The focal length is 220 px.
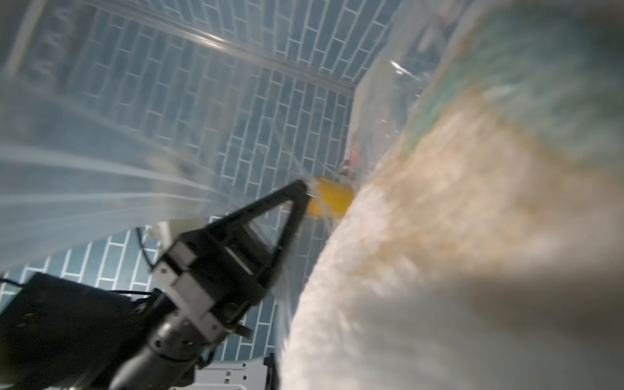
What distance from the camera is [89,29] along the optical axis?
64.3 cm

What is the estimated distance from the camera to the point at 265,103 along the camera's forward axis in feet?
2.448

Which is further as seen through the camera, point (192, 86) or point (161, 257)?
point (192, 86)

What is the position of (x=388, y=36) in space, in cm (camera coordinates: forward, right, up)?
(58.5, 20.0, 41.0)

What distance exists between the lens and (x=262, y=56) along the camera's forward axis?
736 mm

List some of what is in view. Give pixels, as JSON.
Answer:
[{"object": "blanket", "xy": [438, 270]}]

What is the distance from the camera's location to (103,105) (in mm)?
637

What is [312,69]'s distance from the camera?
763 mm

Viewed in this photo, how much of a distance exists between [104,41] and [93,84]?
12.8 cm

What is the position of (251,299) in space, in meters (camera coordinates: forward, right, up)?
(0.155, -0.044, -0.065)

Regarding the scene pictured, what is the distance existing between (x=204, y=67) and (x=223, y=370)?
0.779 m

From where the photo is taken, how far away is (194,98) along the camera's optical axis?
696mm

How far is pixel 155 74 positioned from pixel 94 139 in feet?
0.817

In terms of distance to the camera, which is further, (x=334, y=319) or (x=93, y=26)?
(x=93, y=26)

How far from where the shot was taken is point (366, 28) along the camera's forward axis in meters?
0.578

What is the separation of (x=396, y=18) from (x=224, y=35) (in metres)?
0.515

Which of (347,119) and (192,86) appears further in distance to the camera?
(347,119)

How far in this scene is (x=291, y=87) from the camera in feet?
2.529
